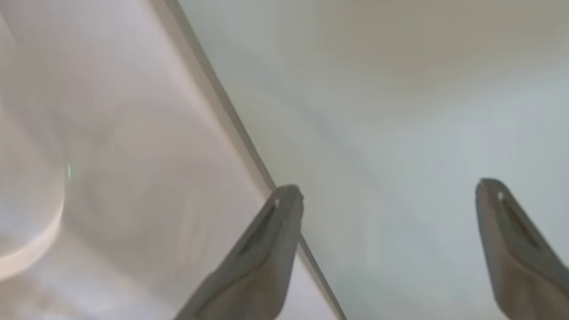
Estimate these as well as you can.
1. How far is the spot at (515, 263) from me, looking through this camera? (Unit: cm) No need to be exact.
7 centimeters.
2. How far off is the spot at (474, 170) from the spot at (394, 57)? (Unit: cm) No need to be exact.
9 centimeters.
3. For this image, determine the depth of the spot at (113, 242). (Unit: cm) No need to be exact.
34 centimeters.
4. Which has more distance from the camera: the spot at (192, 247) or the spot at (394, 57)?
The spot at (192, 247).
5. camera distance: the spot at (62, 303) less than the spot at (474, 170)? Write 1 for yes and 0 for no.
0
